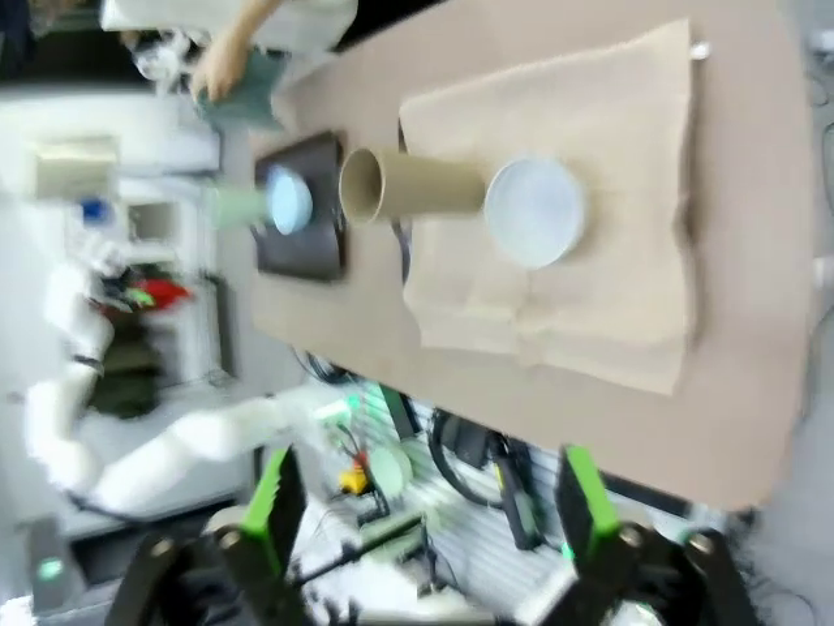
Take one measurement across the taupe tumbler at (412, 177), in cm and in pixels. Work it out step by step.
Physical span ≈ 6.4 cm
Edge pixels: (412, 155), (412, 215)
Apparent span = 215 - 155 = 60 px
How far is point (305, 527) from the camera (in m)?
1.36
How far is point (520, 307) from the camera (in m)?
0.53
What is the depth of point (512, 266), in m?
0.54
